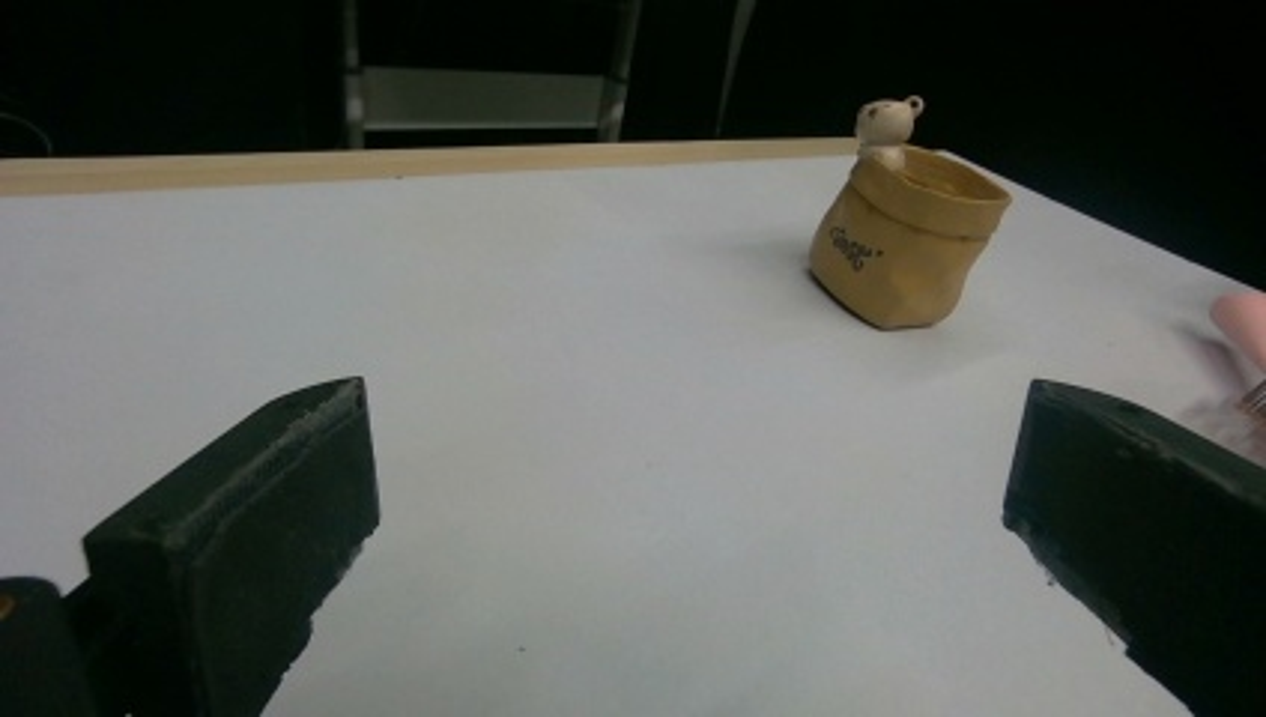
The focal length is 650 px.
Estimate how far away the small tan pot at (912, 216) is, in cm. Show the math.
Real span ≈ 7.6 cm
Edges: (836, 201), (968, 270)
Span in pixels = √((968 − 836)² + (270 − 201)²) = 149 px
Distance = focal length × real span / span in pixels = 650 × 7.6 / 149 = 33.2 cm
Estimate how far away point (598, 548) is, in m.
0.202
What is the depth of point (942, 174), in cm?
35.6
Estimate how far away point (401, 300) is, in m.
0.285
